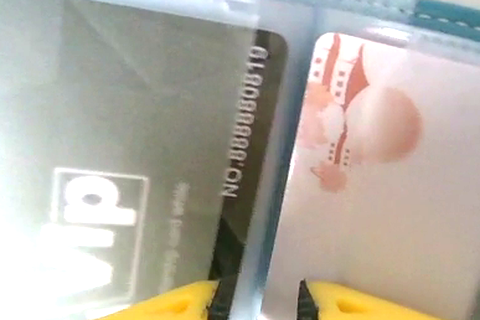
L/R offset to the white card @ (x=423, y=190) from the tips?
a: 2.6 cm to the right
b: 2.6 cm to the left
a
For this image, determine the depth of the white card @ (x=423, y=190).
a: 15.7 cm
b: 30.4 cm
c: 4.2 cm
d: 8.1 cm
d
